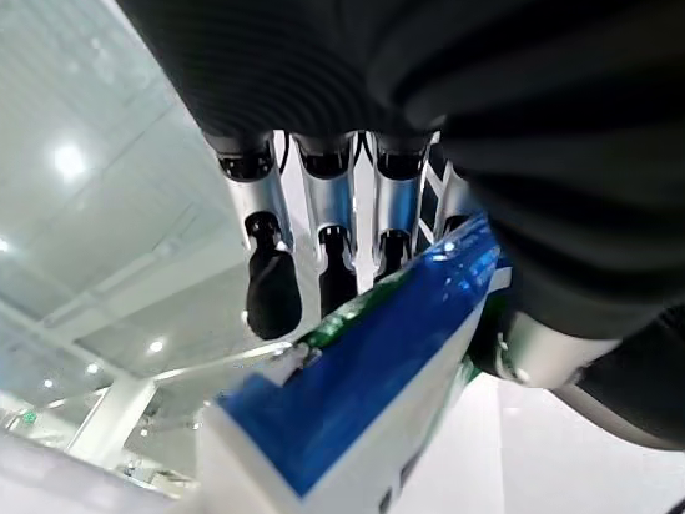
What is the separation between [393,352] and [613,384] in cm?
11.4

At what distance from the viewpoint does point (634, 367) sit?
14.1 cm

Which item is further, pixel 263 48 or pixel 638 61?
pixel 263 48

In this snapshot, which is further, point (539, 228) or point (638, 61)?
point (539, 228)

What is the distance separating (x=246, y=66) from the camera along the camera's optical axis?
8.4cm

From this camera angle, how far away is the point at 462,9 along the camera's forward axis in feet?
0.180

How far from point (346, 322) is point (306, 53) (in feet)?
0.187

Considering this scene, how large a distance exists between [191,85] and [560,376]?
132mm

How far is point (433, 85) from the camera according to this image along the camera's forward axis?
65 mm

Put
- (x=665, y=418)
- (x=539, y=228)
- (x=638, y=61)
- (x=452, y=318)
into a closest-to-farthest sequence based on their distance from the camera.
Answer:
(x=638, y=61), (x=539, y=228), (x=452, y=318), (x=665, y=418)

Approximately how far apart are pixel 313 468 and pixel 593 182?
63 millimetres

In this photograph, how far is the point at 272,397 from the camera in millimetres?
64

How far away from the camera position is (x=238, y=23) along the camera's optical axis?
0.245 feet

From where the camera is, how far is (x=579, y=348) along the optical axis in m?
0.104

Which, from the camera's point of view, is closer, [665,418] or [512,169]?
[512,169]

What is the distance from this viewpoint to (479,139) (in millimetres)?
65

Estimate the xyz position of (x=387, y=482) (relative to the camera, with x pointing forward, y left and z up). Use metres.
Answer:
(0.088, -0.011, -0.054)

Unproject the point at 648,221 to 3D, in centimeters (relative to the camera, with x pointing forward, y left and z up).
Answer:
(5.9, -4.8, 0.6)

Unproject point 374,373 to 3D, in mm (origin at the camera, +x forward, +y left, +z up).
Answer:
(88, -8, -27)

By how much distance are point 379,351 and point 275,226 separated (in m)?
0.080

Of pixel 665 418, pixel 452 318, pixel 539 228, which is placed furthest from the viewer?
pixel 665 418

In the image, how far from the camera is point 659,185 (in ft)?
0.179
